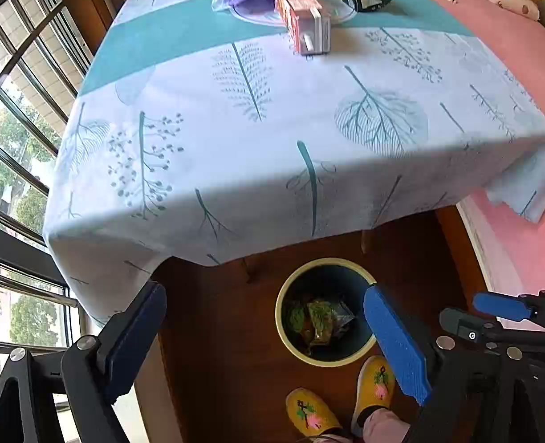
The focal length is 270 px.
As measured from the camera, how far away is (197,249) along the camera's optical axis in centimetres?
29.9

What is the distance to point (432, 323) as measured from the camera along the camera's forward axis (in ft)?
2.428

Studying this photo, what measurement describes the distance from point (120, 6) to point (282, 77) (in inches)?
38.24

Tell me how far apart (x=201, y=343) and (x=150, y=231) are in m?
0.666

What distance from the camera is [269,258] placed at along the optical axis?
86.8 cm

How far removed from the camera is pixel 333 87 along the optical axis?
0.244 metres

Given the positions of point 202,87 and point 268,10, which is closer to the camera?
point 202,87

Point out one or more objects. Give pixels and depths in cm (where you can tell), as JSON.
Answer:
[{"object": "red carton", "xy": [302, 18], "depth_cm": 22.1}, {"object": "pink bed", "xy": [542, 96]}]

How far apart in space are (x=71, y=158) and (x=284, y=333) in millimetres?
499

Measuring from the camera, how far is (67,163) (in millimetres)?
234

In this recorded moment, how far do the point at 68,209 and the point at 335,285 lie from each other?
2.127 feet

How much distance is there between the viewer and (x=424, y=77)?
0.250 metres

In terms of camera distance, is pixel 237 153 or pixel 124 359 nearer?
pixel 124 359

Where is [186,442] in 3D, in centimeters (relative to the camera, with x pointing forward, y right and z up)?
(59.0, -25.2, -66.9)

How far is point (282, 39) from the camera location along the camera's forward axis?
0.285 meters

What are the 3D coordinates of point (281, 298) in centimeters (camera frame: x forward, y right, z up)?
(57.4, 1.9, -16.6)

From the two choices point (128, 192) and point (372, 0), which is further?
point (372, 0)

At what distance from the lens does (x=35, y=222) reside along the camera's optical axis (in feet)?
1.390
